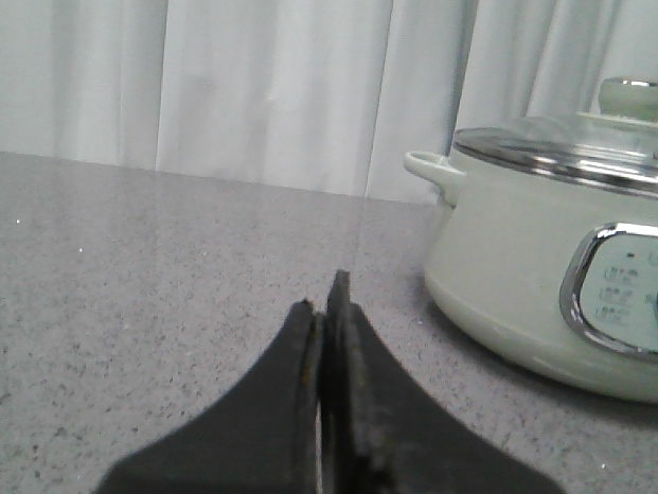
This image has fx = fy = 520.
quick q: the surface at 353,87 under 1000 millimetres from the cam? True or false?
True
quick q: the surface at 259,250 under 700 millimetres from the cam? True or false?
True
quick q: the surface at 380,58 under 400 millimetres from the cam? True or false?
False
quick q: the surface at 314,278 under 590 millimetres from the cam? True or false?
True
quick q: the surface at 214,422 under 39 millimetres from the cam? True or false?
False
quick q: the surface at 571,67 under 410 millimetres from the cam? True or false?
False
